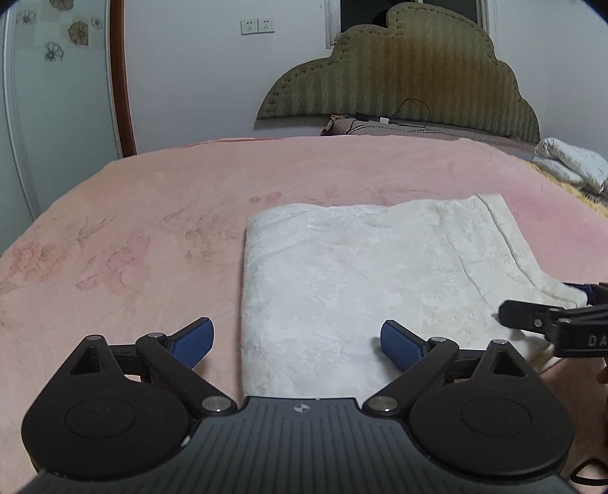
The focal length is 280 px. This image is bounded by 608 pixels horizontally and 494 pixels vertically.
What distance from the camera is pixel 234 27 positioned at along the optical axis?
3.640 feet

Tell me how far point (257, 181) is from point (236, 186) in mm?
38

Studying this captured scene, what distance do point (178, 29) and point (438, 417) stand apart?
1764mm

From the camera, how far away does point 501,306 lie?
16.6 cm

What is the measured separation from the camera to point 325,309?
18.2cm

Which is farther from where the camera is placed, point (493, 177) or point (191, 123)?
point (191, 123)

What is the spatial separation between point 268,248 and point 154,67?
159.8cm

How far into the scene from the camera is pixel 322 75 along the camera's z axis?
1281mm

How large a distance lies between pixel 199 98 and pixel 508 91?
2083mm

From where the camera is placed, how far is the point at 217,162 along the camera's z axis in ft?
1.741

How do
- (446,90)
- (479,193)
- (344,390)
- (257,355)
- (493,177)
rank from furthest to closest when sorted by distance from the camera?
(446,90), (493,177), (479,193), (257,355), (344,390)

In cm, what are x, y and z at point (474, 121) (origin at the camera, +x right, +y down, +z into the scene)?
(117.4, -91.4, 148.5)

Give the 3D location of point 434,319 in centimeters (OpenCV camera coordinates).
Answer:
(9.4, 4.4, 18.1)

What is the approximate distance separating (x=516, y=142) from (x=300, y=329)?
2.131 m

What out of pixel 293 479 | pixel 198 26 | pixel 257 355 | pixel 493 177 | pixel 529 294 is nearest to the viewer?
pixel 293 479

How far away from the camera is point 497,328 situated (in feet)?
0.557

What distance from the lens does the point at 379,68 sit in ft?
4.175

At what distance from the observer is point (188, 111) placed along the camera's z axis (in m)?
1.337

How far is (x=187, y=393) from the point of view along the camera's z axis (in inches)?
2.54

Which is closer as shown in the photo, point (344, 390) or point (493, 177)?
point (344, 390)

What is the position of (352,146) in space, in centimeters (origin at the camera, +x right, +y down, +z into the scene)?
(12.7, -26.9, 64.6)

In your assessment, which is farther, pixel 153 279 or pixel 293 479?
pixel 153 279

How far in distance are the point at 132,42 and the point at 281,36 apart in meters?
0.854
